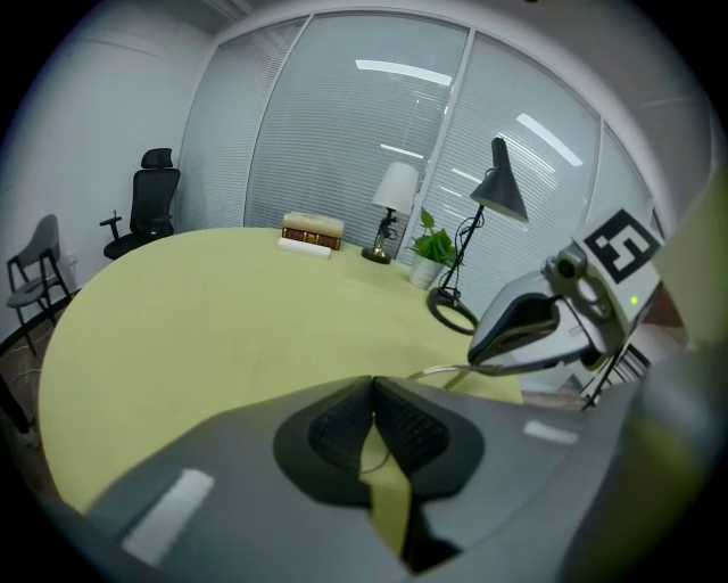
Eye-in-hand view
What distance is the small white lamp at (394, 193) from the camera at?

I'd estimate 56.0 centimetres.

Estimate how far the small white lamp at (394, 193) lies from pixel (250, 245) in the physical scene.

Best guess: 50.9 centimetres.

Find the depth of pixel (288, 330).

About 22.0 centimetres from the camera.

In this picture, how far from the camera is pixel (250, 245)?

Roughly 46.0 centimetres.

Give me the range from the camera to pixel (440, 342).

I'd estimate 29.6 centimetres.

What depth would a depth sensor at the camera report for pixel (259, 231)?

Around 61.3 centimetres.

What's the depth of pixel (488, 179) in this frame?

About 28.9 centimetres from the camera.

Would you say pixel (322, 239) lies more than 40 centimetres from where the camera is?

Yes

